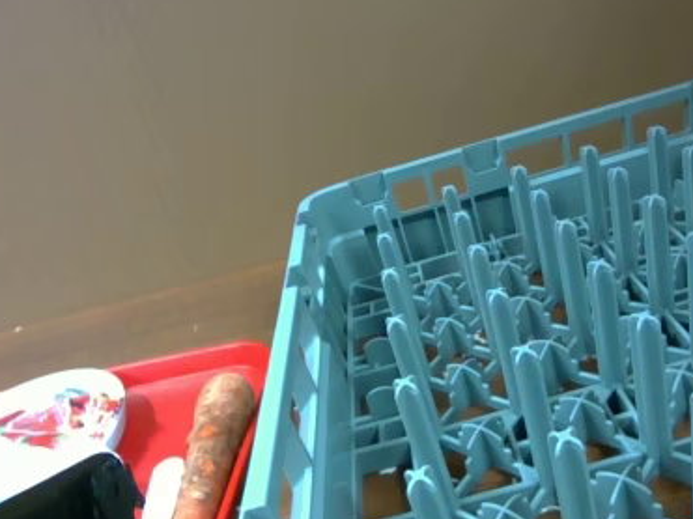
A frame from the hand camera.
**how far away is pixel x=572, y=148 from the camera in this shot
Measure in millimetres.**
It's about 474 mm away.

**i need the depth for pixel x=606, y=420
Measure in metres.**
That's 0.287 m.

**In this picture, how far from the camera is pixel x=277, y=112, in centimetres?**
Around 59.0 cm.

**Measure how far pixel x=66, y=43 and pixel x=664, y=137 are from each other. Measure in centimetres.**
About 51.8 cm, straight-line.

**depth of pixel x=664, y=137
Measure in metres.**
0.412 m.

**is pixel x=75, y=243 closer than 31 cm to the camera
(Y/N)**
N

